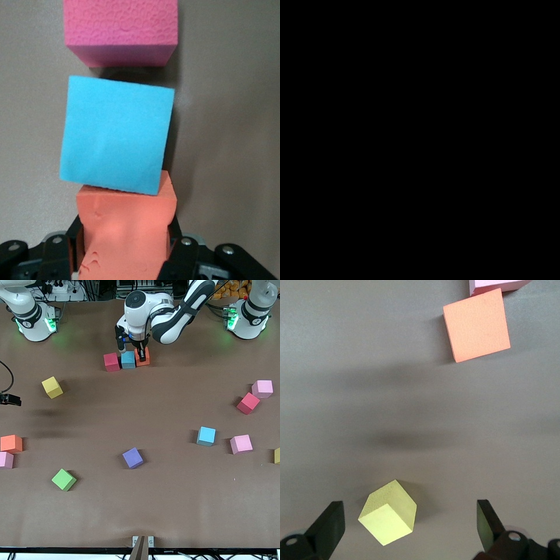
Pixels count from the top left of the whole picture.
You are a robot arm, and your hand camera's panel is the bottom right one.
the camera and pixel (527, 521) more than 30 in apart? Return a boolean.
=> false
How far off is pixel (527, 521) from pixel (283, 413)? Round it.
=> roughly 44 cm
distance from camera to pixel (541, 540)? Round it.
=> roughly 39 cm
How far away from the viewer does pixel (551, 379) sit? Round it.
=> roughly 30 cm
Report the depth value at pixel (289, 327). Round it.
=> roughly 32 cm
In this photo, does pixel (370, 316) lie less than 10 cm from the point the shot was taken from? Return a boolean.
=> false
